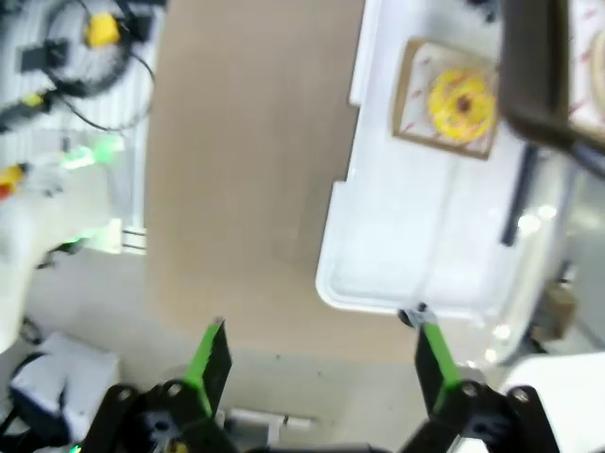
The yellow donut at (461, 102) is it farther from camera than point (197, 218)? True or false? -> False
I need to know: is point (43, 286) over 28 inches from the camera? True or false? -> True
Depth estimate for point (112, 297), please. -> About 1.571 metres from the camera.
